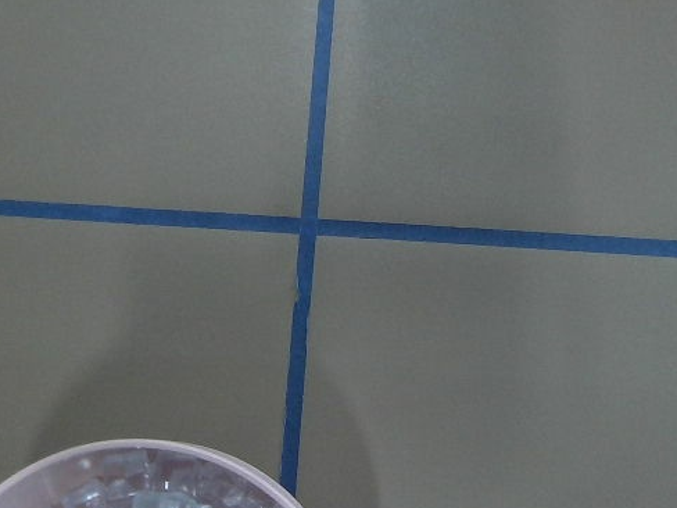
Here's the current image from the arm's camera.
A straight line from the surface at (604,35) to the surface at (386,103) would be 14 cm long.
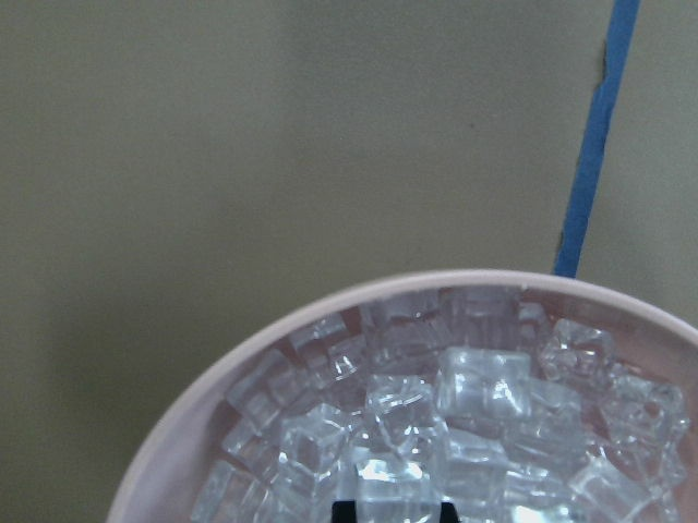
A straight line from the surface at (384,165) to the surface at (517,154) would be 6 cm long.
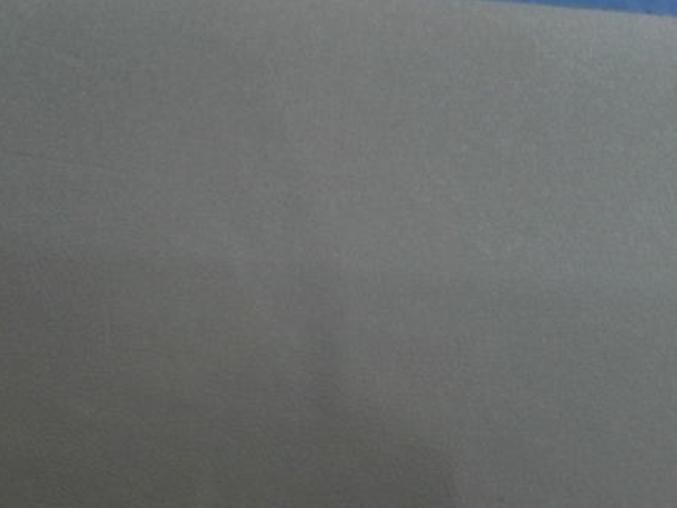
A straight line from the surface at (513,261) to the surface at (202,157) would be 8 cm long.
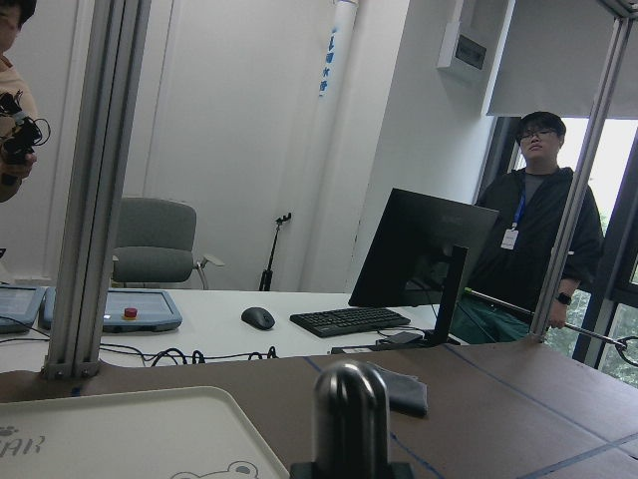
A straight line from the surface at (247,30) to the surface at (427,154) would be 125 cm long.
